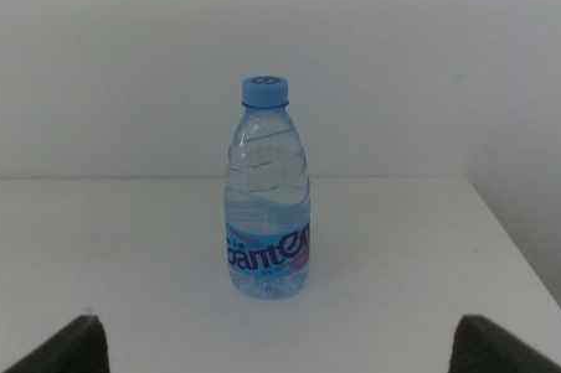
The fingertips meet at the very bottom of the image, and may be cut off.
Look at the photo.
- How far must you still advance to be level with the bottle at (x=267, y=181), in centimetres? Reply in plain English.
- 28.2 cm in the pointing direction.
